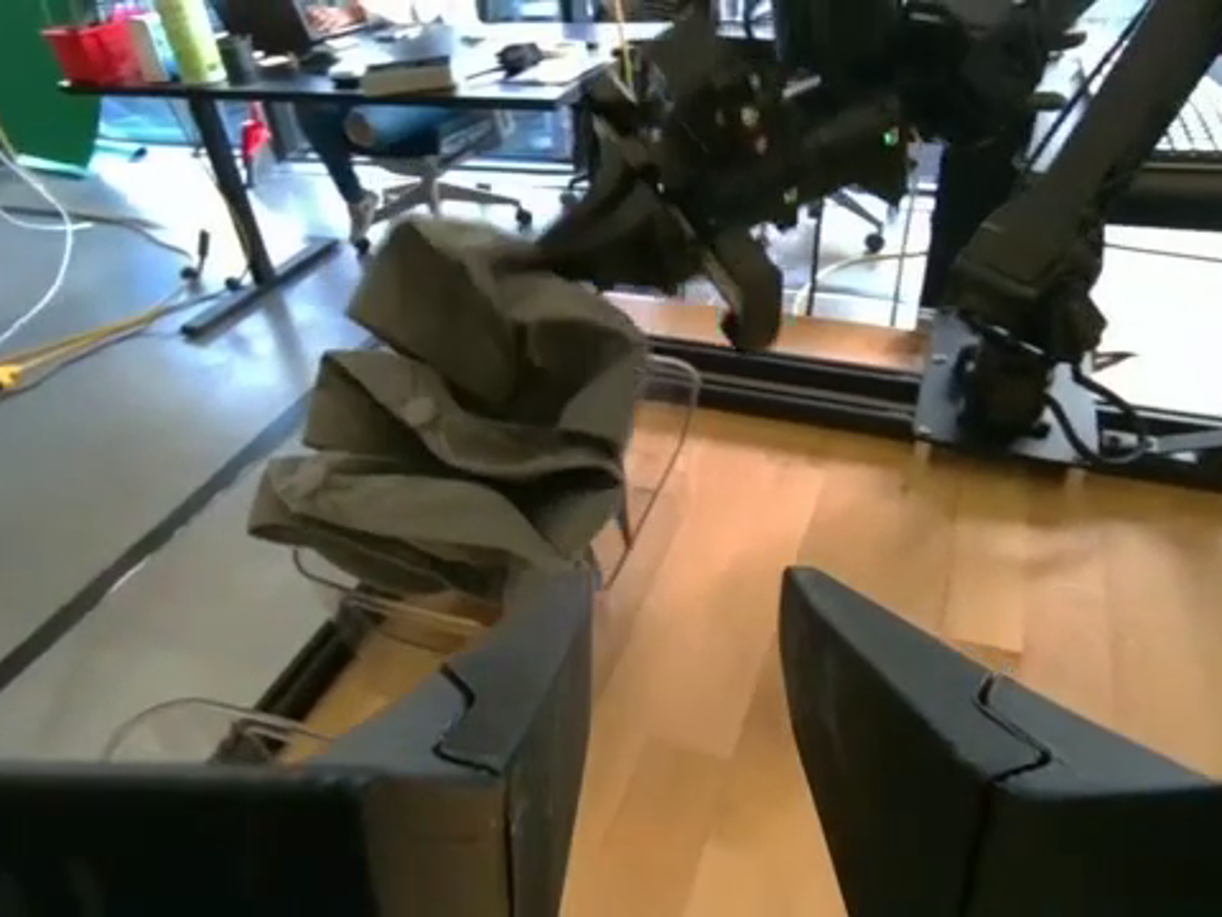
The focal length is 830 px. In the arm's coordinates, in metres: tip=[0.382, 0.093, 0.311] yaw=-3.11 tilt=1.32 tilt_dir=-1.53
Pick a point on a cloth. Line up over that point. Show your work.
Cloth: pixel (454, 487)
Where the gripper would land: below the image
Error right in the image ≈ -0.085 m
Error up in the image ≈ 0.230 m
Image right, in the arm's axes = (cos(yaw), sin(yaw)) = (cos(-3.11), sin(-3.11)) = (-1.000, -0.032)
Image up, in the arm's axes = (-sin(yaw), cos(yaw)) = (0.032, -1.000)
Move = error right × image right + error up × image up = -0.085 × (-1.000, -0.032) + 0.230 × (0.032, -1.000) = (0.092, -0.227) m
Target = tip + move = (0.382, 0.093) + (0.092, -0.227) = (0.474, -0.134) m
Distance to move = √(0.092² + (-0.227)²) = 0.245 m
Lined up before moving (within 0.02 m)? 0.245 ≥ 0.02, so no
